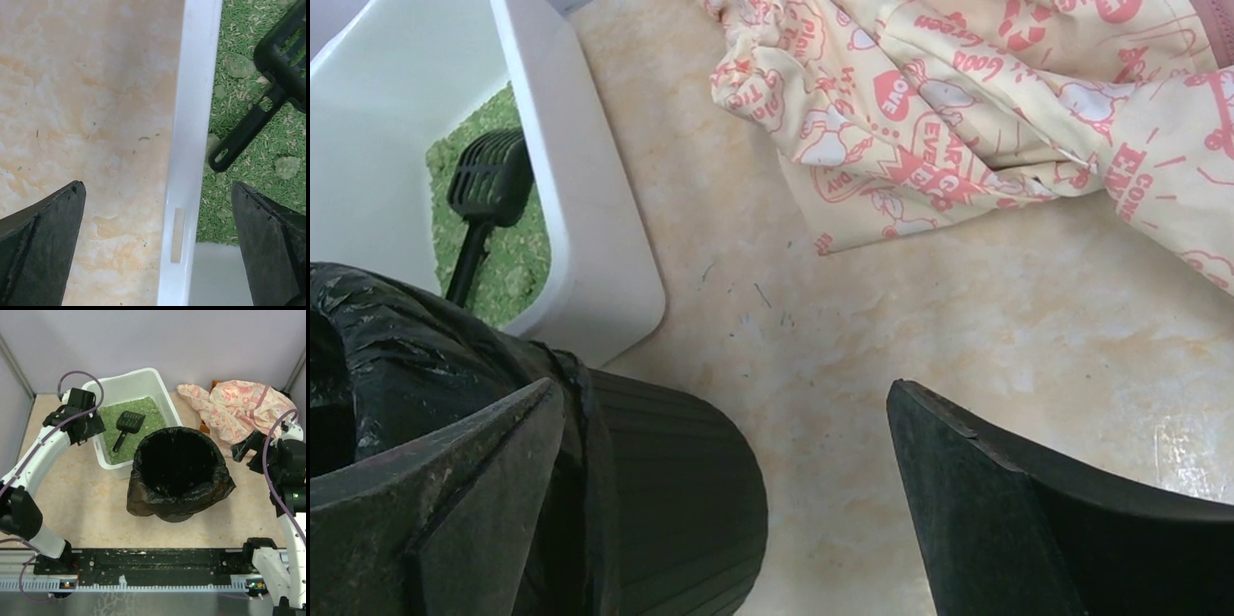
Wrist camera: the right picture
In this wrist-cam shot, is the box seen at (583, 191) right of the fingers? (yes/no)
no

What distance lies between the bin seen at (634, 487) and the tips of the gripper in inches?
5.1 in

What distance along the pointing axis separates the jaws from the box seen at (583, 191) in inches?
9.2 in

